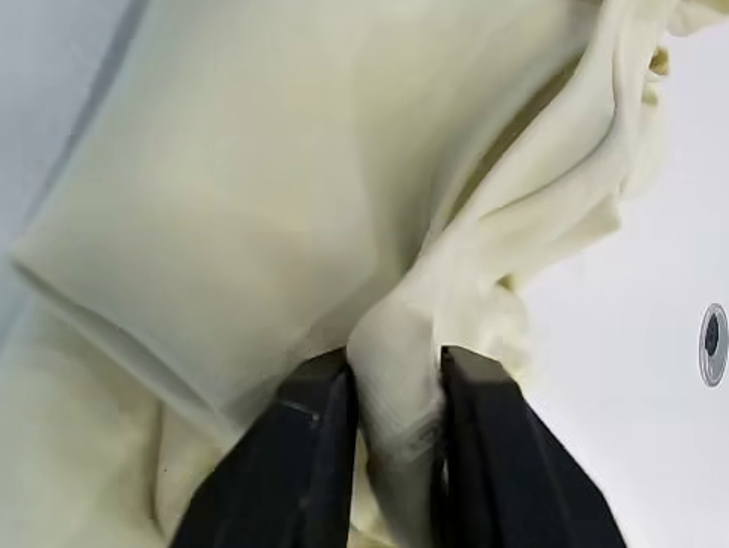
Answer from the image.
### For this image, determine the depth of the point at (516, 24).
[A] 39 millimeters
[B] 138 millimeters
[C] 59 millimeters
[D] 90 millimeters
B

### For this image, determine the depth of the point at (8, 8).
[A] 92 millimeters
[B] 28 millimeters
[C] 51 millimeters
A

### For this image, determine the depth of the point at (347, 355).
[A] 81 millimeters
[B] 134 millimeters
A

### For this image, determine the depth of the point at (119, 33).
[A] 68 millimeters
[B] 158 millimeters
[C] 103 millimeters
C

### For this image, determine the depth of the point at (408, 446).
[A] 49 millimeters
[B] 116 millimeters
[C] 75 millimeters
C

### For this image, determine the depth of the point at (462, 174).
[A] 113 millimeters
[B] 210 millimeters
A

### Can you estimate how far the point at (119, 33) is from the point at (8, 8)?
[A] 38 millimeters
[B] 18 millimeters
B

